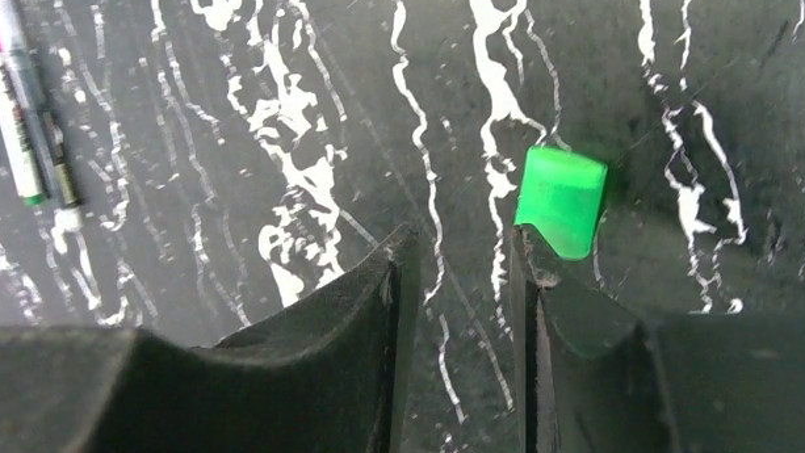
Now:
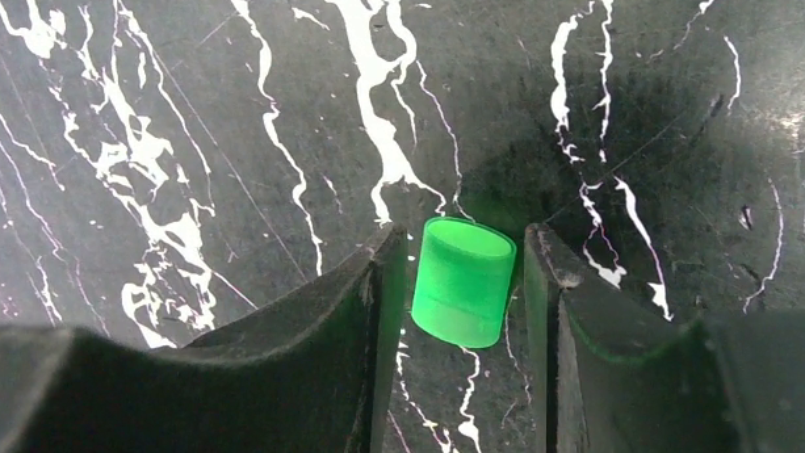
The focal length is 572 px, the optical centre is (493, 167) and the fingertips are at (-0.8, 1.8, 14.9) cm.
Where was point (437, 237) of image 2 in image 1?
[536, 165]
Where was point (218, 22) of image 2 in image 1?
out of view
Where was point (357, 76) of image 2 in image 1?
[475, 27]
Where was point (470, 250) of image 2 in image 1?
[567, 169]
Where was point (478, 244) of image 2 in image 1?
[572, 169]
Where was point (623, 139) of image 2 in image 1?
[701, 67]
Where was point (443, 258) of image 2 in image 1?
[542, 182]
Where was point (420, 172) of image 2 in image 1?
[525, 108]
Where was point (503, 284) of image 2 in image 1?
[595, 200]
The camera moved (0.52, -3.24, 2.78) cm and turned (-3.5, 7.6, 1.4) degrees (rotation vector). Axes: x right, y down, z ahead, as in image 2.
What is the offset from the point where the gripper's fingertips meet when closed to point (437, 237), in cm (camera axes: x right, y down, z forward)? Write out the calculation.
Match in image 1: (536, 165)
Lens distortion: small
With the camera's turn undone = (536, 165) rotated by (3.5, -7.6, -1.4) degrees = (460, 130)
Parallax in y = 130 - 237 = -107 px
Pixels from centre = 130 - 167 = -37 px
Depth = (focal length × move down - pixels from centre × move ahead) / parallax = (572 × (-3.24) - (-37) × 2.78) / (-107) = (-1853.28 - (-102.86)) / (-107) = -1750.42 / (-107) = 16.4 cm
Right of the camera = (x - centre x) × depth / focal length = (437 - 493) × 16.4 / 572 = -1.6 cm
Down from the camera = (y - centre y) × depth / focal length = (237 - 167) × 16.4 / 572 = 2.0 cm
Offset = (right, down, depth) - fingertips = (-1.6, 2.0, 16.4) - (-0.8, 1.8, 14.9) = (-0.8, 0.2, 1.5) cm
Between the fingers? maybe
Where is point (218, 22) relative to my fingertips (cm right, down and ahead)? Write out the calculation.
Match in image 1: out of view, so can't triangulate
Estimated depth ≈ 16.4 cm
Right of the camera = (x - centre x) × depth / focal length = (218 - 493) × 16.4 / 572 = -7.9 cm
Down from the camera = (y - centre y) × depth / focal length = (22 - 167) × 16.4 / 572 = -4.2 cm
Offset = (right, down, depth) - fingertips = (-7.9, -4.2, 16.4) - (-0.8, 1.8, 14.9) = (-7.1, -6.0, 1.5) cm
Between the fingers? no
